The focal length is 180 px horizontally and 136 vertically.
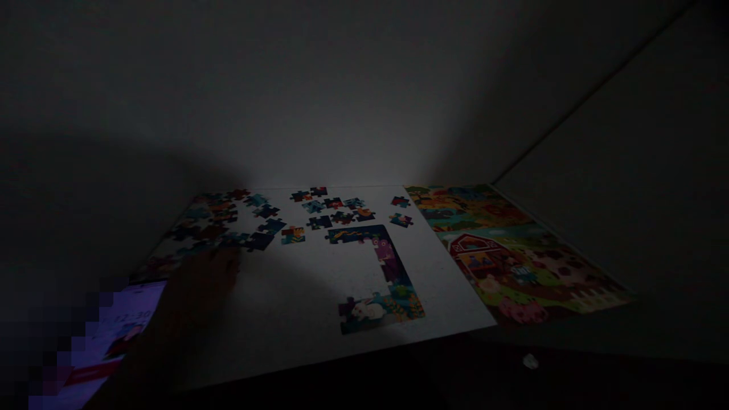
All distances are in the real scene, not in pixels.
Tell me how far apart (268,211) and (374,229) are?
0.861 feet

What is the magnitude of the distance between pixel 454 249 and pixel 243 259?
0.43 metres

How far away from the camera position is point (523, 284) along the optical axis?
0.34m

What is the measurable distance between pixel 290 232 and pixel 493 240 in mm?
475

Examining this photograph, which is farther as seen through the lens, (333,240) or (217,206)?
(217,206)

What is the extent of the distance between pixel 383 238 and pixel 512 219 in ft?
1.30

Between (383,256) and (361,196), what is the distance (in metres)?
0.23

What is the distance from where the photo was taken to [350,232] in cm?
40.1

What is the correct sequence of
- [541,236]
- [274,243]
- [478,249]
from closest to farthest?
1. [274,243]
2. [478,249]
3. [541,236]

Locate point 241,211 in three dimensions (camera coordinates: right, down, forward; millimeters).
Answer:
(-287, 18, 425)

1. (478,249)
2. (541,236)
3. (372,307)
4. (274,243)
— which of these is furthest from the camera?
(541,236)

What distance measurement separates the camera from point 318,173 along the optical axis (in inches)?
20.61

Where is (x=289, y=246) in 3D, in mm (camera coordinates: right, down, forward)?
(-146, 111, 360)

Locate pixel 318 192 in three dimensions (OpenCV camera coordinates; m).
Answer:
(-0.123, -0.051, 0.506)

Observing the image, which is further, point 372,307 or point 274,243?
point 274,243

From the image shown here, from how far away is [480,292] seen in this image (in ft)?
1.05

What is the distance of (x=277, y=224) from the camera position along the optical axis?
0.40 meters

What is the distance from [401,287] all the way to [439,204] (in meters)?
0.32

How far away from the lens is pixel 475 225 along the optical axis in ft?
1.52

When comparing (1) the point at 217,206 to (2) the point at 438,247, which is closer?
(2) the point at 438,247

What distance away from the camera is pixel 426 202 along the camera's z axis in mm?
516

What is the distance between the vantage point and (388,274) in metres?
0.33

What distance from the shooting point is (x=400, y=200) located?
0.51m
